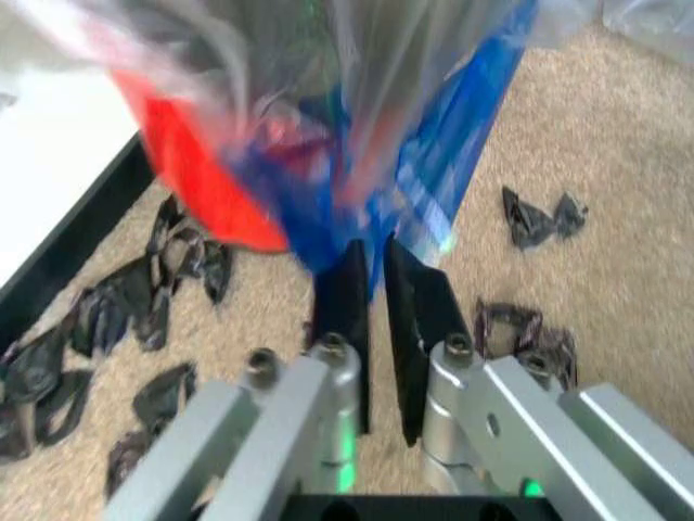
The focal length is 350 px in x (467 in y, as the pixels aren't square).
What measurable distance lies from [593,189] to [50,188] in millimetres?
581

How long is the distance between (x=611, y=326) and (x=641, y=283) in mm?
47

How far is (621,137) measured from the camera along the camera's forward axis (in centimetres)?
39.1

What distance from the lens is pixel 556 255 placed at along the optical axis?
356 millimetres

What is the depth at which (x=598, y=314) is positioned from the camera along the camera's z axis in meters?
0.331

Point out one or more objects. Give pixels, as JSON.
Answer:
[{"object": "bin", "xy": [201, 190]}]

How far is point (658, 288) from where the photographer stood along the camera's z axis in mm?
333

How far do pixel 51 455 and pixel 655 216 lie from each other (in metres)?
0.650

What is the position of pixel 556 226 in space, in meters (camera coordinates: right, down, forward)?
(0.217, -0.028, 0.364)

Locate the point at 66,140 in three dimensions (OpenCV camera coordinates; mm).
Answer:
(-295, -97, 369)

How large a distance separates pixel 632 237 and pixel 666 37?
0.202 m

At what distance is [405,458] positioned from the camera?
31.4 cm

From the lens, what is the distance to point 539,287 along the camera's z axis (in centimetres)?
34.7

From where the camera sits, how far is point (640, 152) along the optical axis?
1.255 feet

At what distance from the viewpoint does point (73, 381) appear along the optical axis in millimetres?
392
